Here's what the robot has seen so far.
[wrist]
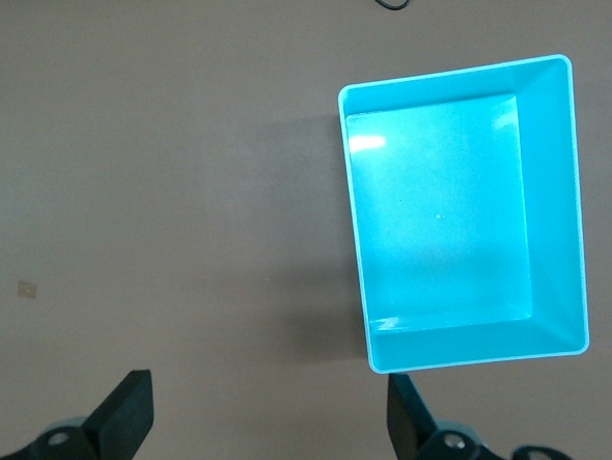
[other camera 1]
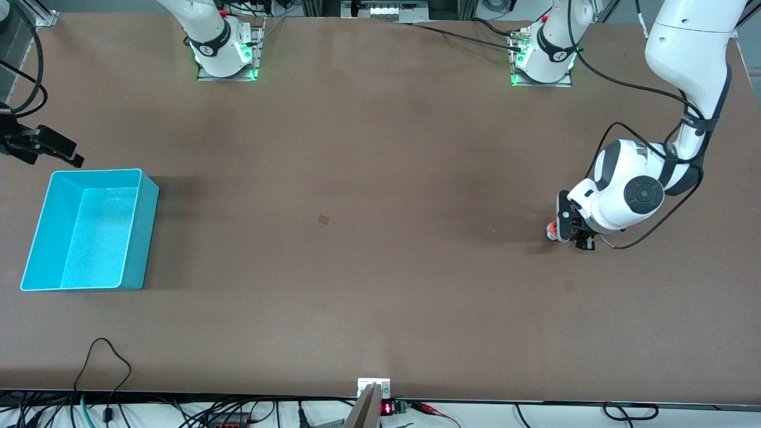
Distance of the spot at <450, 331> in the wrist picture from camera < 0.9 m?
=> Yep.
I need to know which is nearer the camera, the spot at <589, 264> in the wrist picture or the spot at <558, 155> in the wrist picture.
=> spot at <558, 155> in the wrist picture
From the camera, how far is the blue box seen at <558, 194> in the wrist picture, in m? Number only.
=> 0.449
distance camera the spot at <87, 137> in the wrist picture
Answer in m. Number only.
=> 0.548
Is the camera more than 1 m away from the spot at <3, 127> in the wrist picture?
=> Nope.
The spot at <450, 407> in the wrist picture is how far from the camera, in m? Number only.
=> 0.551
